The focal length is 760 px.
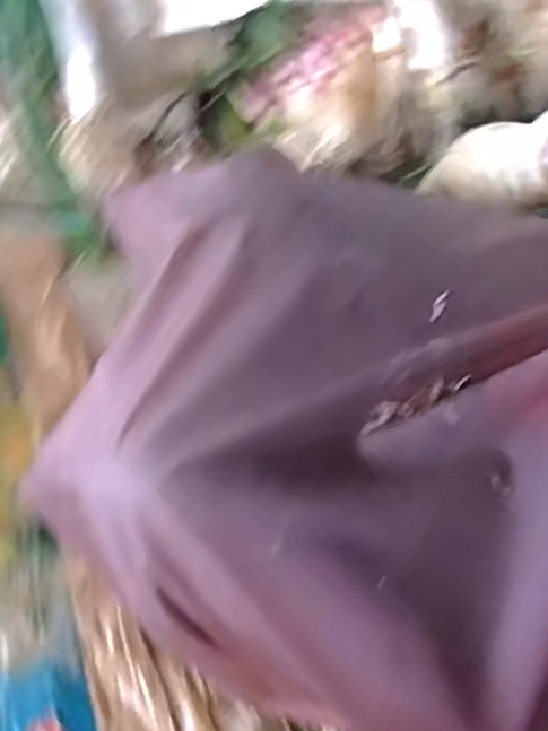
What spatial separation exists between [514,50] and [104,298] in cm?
45.0

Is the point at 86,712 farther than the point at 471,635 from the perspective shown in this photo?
Yes

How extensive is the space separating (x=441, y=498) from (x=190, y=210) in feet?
0.62

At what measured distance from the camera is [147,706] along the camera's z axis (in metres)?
0.70

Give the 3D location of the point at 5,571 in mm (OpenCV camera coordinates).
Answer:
(-247, 188, 718)

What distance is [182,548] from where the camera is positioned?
1.204 feet

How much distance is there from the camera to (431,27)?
61.0cm

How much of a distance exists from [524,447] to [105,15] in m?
0.49

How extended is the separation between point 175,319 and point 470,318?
14.9 centimetres

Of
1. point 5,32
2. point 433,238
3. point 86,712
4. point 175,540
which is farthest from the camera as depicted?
point 86,712

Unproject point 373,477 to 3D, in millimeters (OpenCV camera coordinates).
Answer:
(49, 54, 379)

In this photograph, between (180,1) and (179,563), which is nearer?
(179,563)

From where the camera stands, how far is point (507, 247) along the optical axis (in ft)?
1.34

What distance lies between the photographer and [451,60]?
2.009ft

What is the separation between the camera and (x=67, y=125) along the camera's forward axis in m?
0.64

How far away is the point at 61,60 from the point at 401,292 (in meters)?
0.41

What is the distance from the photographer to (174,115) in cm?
67.7

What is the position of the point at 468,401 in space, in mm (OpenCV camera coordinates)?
(98, 18, 385)

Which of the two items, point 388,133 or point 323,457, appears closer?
point 323,457

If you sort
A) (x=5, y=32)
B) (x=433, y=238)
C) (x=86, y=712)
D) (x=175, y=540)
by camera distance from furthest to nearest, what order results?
(x=86, y=712) > (x=5, y=32) > (x=433, y=238) > (x=175, y=540)

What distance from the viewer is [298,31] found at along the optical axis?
27.15 inches

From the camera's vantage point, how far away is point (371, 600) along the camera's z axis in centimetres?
37.0

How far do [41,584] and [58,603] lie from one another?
0.93 inches
